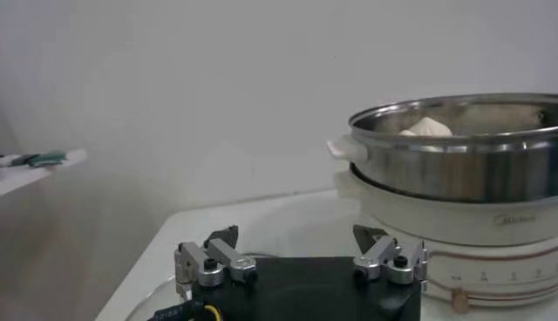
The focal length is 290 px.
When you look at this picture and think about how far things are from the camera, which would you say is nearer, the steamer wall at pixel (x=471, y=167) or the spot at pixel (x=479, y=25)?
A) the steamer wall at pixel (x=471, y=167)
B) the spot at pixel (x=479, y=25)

A

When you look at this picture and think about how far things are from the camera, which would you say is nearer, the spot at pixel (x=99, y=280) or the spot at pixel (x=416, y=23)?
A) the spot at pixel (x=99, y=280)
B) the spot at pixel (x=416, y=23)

B

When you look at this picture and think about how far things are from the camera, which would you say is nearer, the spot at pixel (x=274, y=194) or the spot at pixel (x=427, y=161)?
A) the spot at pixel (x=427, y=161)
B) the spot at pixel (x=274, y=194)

A

